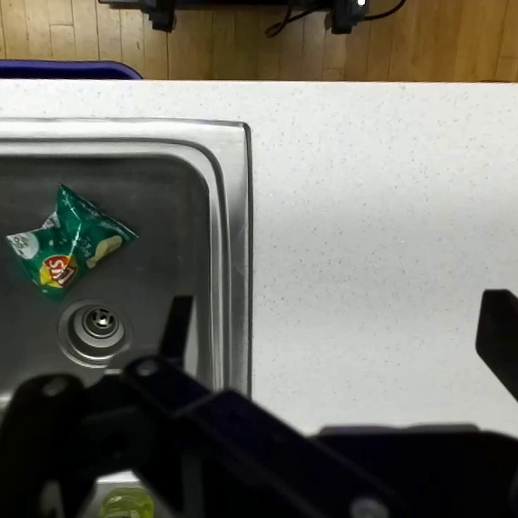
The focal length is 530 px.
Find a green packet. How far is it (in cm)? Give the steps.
Pixel: (68, 244)
Edges: (30, 278), (99, 209)
Apparent span = sqrt((99 - 30)^2 + (278 - 209)^2) = 98 px
Actual span ≈ 12.5 cm
Depth = focal length * actual span / apparent span = 530 * 12.5 / 98 = 67.6 cm
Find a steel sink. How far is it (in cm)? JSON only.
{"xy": [234, 216], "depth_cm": 60.8}
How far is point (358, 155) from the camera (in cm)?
59.4
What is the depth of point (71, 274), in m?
0.70
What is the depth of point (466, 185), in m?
0.61
